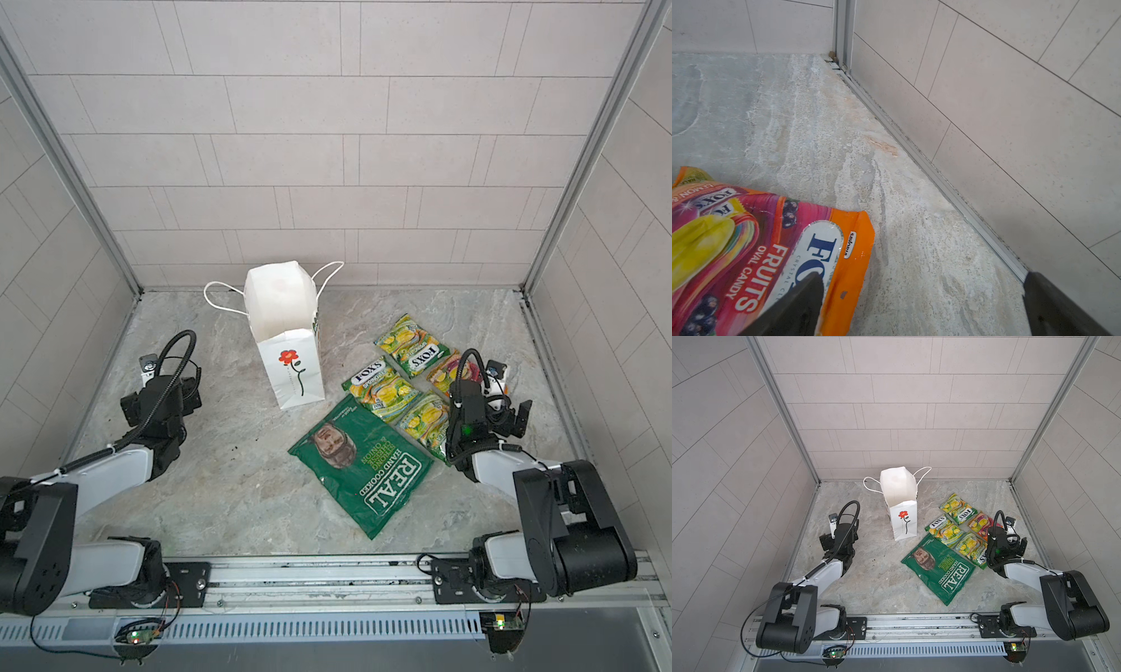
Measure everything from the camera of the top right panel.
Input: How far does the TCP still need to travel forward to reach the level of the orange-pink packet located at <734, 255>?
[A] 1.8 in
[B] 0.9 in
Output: [A] 1.8 in
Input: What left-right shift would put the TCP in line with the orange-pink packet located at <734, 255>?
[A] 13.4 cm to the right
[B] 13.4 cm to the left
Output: [B] 13.4 cm to the left
